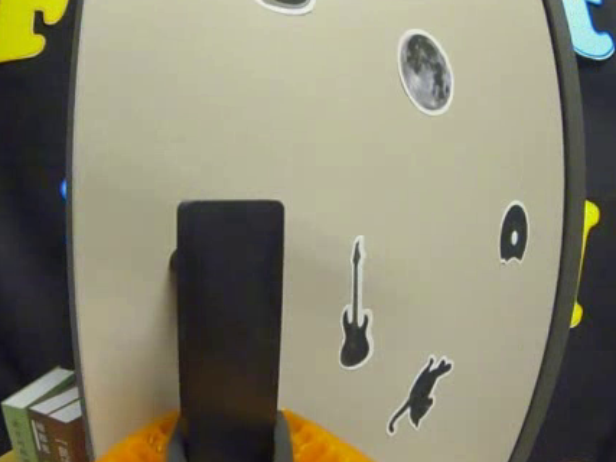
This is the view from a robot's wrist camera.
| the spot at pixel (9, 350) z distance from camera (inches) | 30.3 |
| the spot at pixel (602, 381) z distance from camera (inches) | 25.8 |
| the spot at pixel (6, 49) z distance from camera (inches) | 30.4 |
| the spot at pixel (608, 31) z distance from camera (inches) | 25.9 |
